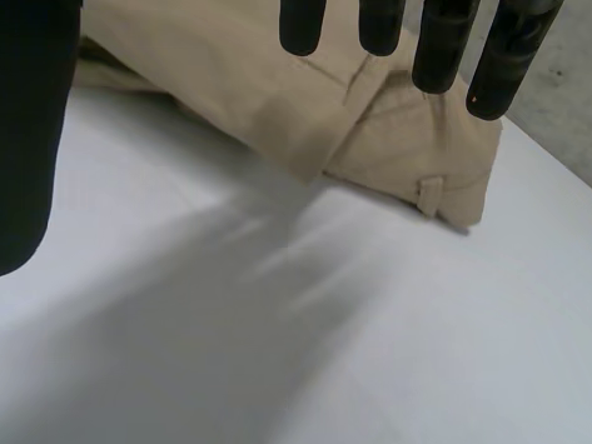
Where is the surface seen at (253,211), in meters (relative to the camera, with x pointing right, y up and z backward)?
(-0.030, 0.007, -0.349)

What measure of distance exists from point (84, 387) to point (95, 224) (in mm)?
97

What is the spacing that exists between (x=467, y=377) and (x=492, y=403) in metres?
0.02

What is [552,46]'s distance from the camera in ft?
2.00

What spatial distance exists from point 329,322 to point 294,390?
0.05 metres

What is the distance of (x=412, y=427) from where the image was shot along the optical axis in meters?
0.29

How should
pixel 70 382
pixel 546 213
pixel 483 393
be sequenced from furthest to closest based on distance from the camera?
1. pixel 546 213
2. pixel 483 393
3. pixel 70 382

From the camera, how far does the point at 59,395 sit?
228mm

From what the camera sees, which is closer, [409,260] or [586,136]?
[409,260]

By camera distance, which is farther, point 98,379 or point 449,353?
point 449,353

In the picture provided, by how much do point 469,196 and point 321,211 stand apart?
0.14 meters

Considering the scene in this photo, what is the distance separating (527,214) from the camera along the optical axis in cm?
50.3

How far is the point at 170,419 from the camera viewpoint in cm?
24.2

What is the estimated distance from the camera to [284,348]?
0.29m

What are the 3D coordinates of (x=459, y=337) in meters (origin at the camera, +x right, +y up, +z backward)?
(0.116, -0.082, -0.352)

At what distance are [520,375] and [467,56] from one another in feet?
1.51

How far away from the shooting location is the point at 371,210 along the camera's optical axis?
1.316ft

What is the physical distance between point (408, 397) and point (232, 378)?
114mm

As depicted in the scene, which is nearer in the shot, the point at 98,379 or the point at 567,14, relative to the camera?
the point at 98,379

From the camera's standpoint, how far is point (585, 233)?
0.53 m

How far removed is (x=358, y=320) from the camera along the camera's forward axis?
0.33m

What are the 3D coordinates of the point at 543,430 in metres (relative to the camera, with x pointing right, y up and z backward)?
(0.168, -0.142, -0.335)

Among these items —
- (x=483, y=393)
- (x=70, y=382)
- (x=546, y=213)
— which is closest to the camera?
(x=70, y=382)
